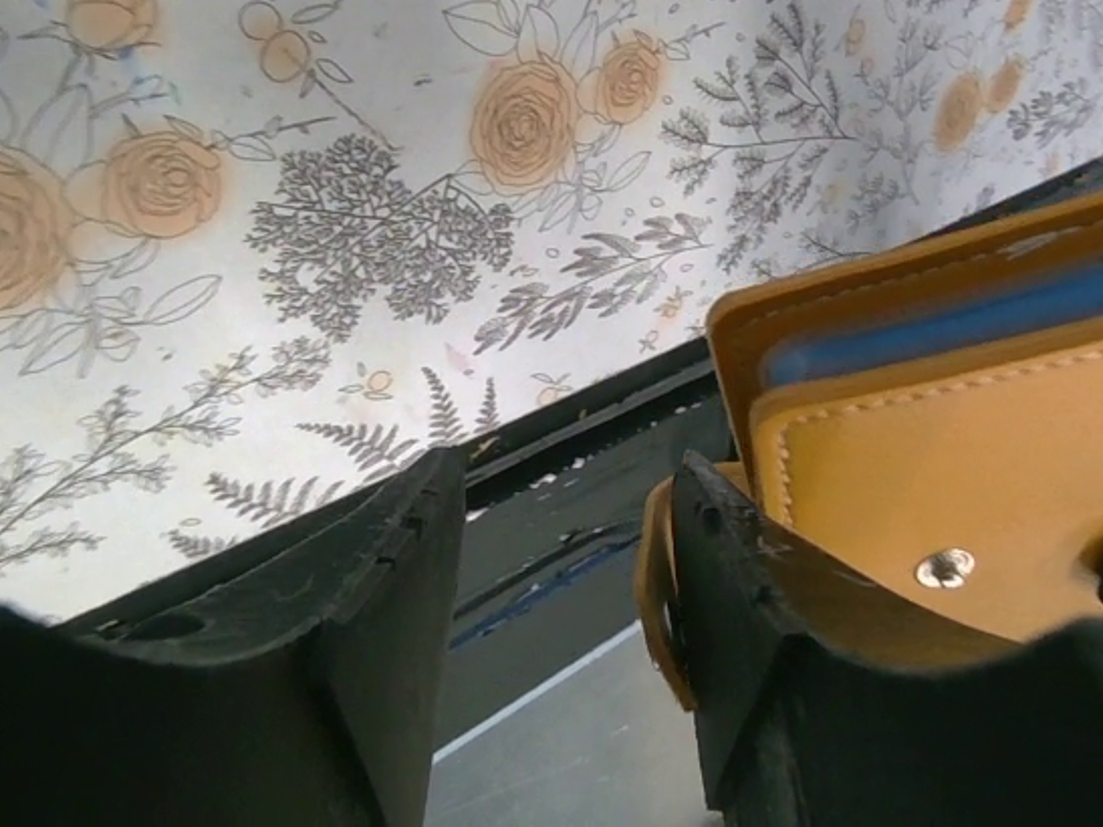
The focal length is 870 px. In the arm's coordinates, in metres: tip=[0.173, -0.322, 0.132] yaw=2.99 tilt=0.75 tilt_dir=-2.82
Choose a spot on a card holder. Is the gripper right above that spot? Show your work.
Card holder: pixel (964, 462)
Spot straight below the gripper: (272, 233)
Error right in the image ≈ 0.026 m
Error up in the image ≈ 0.021 m, ignoring height (the point only appears below the landing spot because of the viewpoint)
Image right, in the arm's axes = (cos(yaw), sin(yaw)) = (cos(2.99), sin(2.99)) = (-0.989, 0.151)
Image up, in the arm's axes = (-sin(yaw), cos(yaw)) = (-0.151, -0.989)
Move = error right * image right + error up * image up = 0.026 * (-0.989, 0.151) + 0.021 * (-0.151, -0.989) = (-0.029, -0.017) m
New position = tip + move = (0.173, -0.322) + (-0.029, -0.017) = (0.144, -0.339) m
Distance to move = sqrt((-0.029)^2 + (-0.017)^2) = 0.034 m
Lined up (within 0.02 m)? 0.034 >= 0.02, so no
